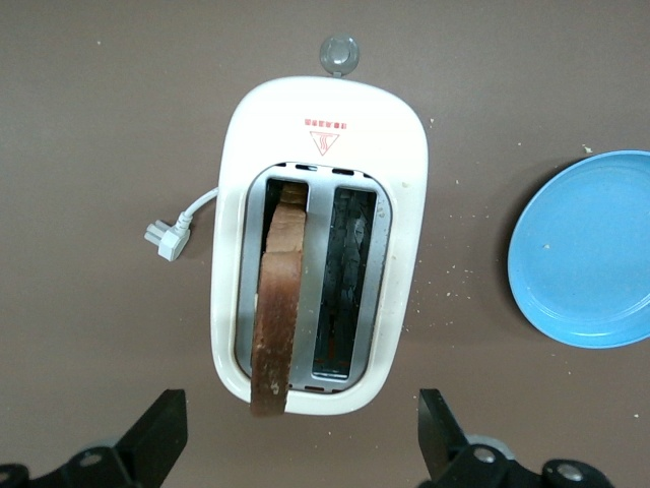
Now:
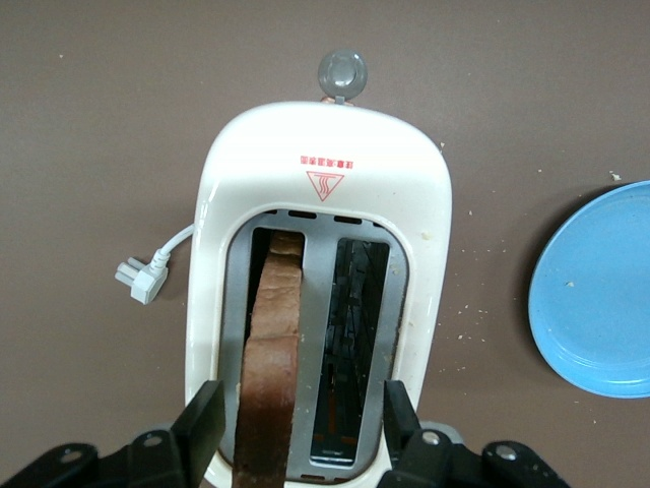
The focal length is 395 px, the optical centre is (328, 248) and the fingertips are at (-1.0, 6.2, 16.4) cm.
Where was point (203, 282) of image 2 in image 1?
[227, 222]
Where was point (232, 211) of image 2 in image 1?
[250, 164]
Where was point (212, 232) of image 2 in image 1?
[234, 181]
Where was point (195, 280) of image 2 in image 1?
[220, 219]
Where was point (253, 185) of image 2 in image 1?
[267, 143]
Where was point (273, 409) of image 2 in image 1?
[284, 297]
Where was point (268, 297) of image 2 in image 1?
[279, 227]
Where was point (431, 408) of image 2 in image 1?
[422, 360]
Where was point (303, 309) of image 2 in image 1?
[306, 246]
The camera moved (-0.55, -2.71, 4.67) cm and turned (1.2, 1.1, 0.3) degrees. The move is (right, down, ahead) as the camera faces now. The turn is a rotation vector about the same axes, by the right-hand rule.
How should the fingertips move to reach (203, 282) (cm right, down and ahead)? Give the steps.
Same point in image 1: (227, 222)
Lens distortion: small
With the camera's turn undone = (227, 222) rotated by (-1.2, -1.1, -0.3) degrees = (219, 231)
Parallax in y = 231 - 282 = -51 px
Pixels from centre = 231 - 248 = -17 px
Depth = (focal length * move down - pixels from centre * move ahead) / parallax = (395 * (-2.71) - (-17) * 4.67) / (-51) = (-1070.45 - (-79.39)) / (-51) = -991.06 / (-51) = 19.4 cm
Right of the camera = (x - centre x) * depth / focal length = (203 - 328) * 19.4 / 395 = -6.1 cm
Down from the camera = (y - centre y) * depth / focal length = (282 - 248) * 19.4 / 395 = 1.7 cm
From the fingertips = (right, down, depth) - fingertips = (-6.1, 1.7, 19.4) - (-1.0, 6.2, 16.4) = (-5.1, -4.5, 3.0) cm
Would the fingertips close on that exact spot? no
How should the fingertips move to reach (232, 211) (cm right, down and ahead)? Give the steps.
Same point in image 1: (250, 164)
Lens distortion: small
With the camera's turn undone = (250, 164) rotated by (-1.2, -1.1, -0.3) degrees = (242, 173)
Parallax in y = 173 - 211 = -38 px
Pixels from centre = 173 - 248 = -75 px
Depth = (focal length * move down - pixels from centre * move ahead) / parallax = (395 * (-2.71) - (-75) * 4.67) / (-38) = (-1070.45 - (-350.25)) / (-38) = -720.2 / (-38) = 19.0 cm
Right of the camera = (x - centre x) * depth / focal length = (232 - 328) * 19.0 / 395 = -4.6 cm
Down from the camera = (y - centre y) * depth / focal length = (211 - 248) * 19.0 / 395 = -1.8 cm
From the fingertips = (right, down, depth) - fingertips = (-4.6, -1.8, 19.0) - (-1.0, 6.2, 16.4) = (-3.6, -8.0, 2.6) cm
Would the fingertips close on that exact spot? no
